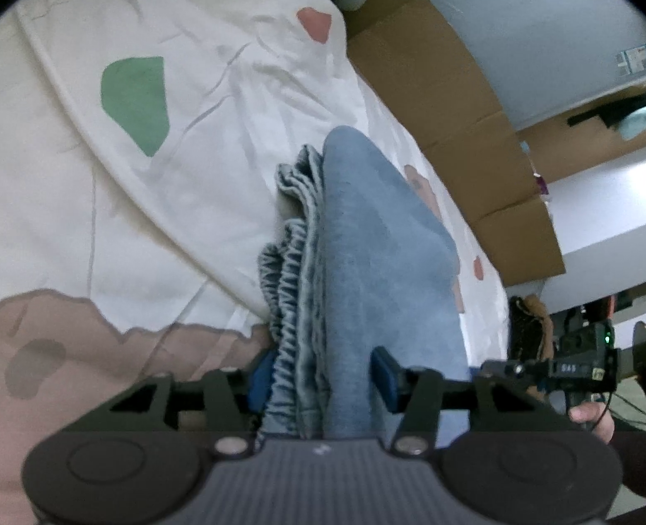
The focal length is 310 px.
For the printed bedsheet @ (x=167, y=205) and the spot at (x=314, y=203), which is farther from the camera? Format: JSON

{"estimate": "spot at (x=314, y=203)"}

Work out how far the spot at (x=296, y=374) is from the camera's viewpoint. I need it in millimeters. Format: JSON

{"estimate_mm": 143}

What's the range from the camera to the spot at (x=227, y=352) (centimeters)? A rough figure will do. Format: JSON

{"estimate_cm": 16}

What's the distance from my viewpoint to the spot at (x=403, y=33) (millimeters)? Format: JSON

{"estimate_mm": 532}

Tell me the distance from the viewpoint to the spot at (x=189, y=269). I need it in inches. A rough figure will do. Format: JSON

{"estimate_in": 6}

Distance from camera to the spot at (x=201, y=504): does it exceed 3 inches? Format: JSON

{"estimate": false}

